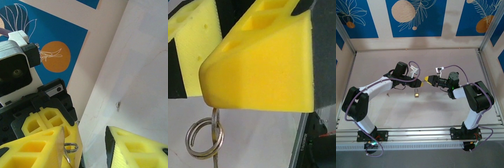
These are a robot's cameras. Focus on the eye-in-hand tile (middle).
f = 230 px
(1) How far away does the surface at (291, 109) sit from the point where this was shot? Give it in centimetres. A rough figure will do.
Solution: 8
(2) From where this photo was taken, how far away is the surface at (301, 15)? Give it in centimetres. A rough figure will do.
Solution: 7
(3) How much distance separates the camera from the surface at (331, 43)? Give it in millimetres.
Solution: 93
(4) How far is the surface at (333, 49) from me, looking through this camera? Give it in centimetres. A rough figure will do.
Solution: 10
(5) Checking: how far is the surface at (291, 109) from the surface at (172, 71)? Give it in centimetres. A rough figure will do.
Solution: 5
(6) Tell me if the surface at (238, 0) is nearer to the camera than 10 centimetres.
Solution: no
